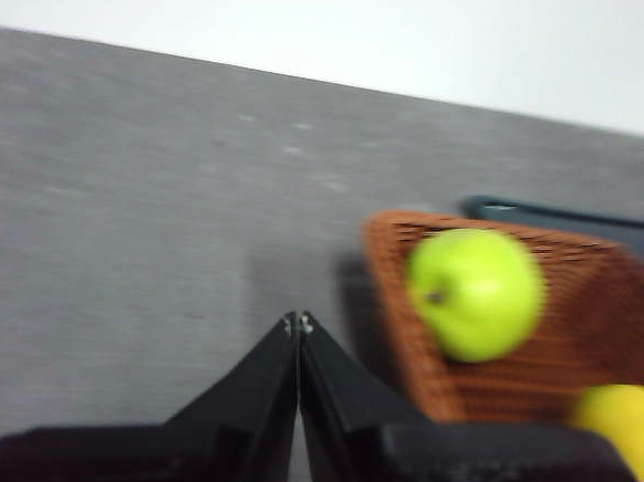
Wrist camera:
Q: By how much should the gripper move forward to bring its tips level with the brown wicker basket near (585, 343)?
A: 7in from the fingertips.
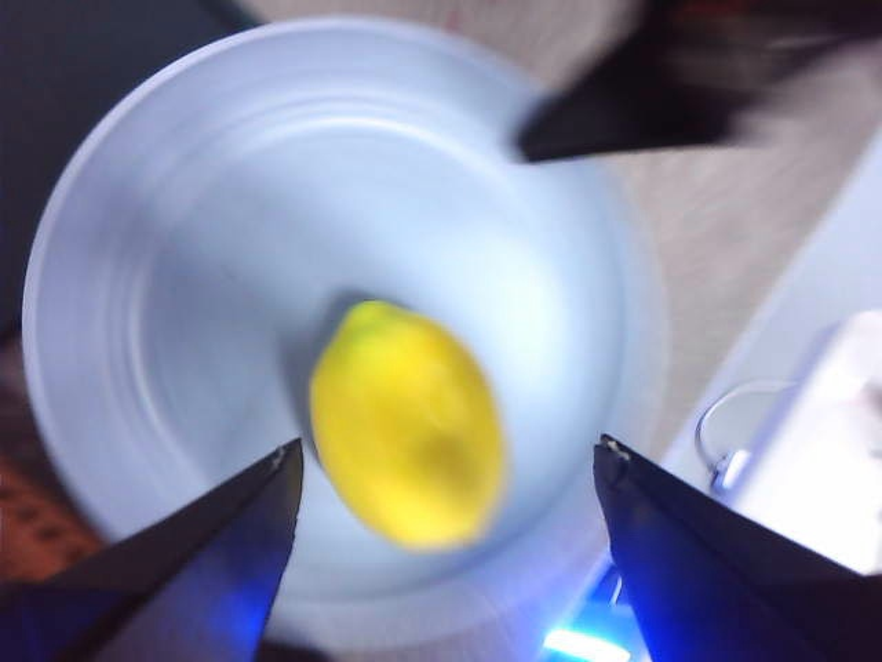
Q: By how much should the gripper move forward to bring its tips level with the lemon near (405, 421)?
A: 3in from the fingertips.
